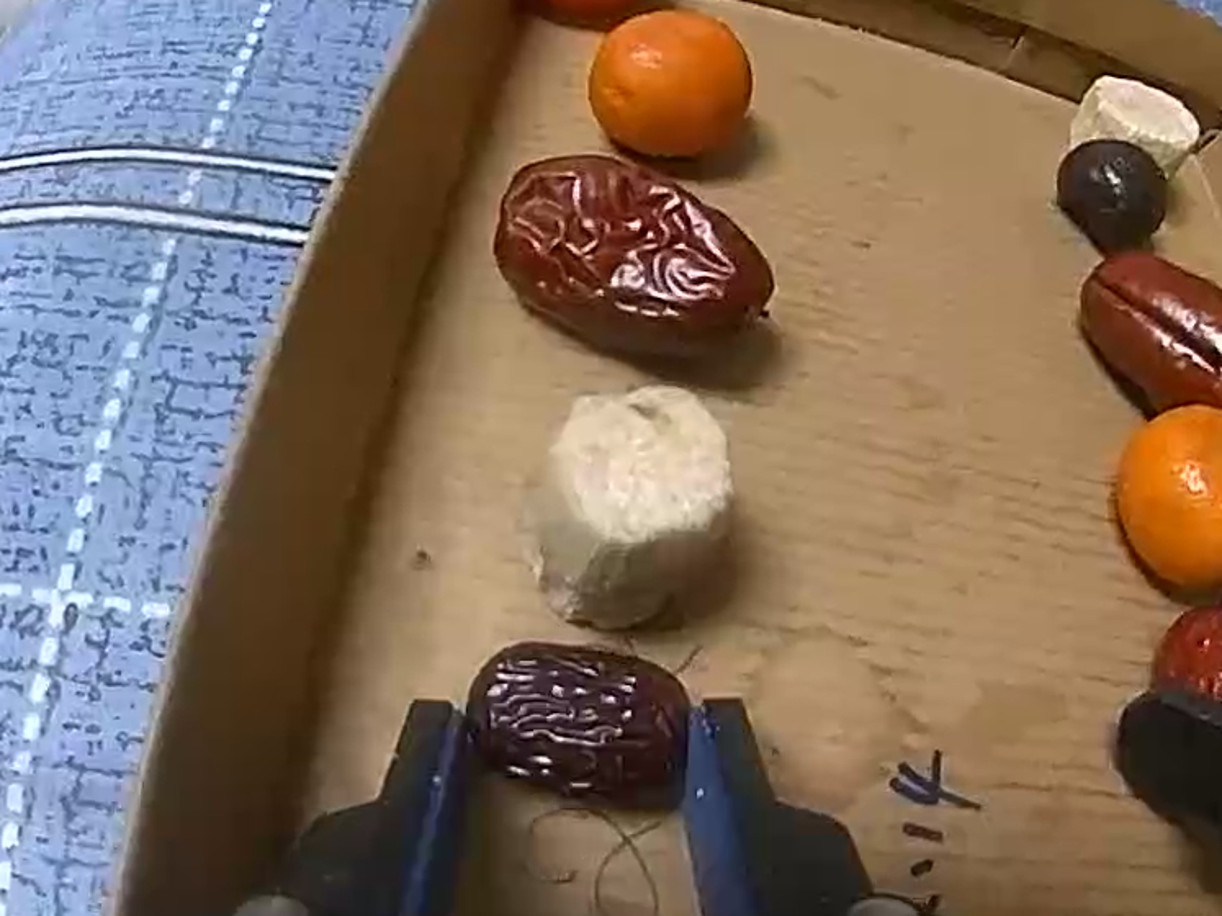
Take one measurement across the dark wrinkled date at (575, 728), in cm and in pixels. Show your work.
Actual span ≈ 1.9 cm
Opposite edges: (567, 798), (586, 647)
Span in the image = sqrt((586 - 567)^2 + (798 - 647)^2) = 152 px
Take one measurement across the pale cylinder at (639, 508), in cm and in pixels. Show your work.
Actual span ≈ 2.3 cm
Opposite edges: (537, 508), (735, 508)
Span in the image = 735 - 537 = 198 px
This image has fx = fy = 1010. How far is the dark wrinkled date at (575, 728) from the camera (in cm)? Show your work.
Depth = focal length * actual span / span in the image = 1010 * 1.9 / 152 = 12.6 cm
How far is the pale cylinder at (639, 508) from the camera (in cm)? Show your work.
Depth = focal length * actual span / span in the image = 1010 * 2.3 / 198 = 11.7 cm
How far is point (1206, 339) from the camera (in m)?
0.16
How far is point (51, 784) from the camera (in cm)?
11.3
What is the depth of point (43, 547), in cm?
12.8
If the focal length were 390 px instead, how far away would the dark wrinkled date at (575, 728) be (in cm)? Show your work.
Depth = focal length * actual span / span in the image = 390 * 1.9 / 152 = 4.9 cm
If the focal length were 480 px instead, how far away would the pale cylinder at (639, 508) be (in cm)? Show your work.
Depth = focal length * actual span / span in the image = 480 * 2.3 / 198 = 5.6 cm
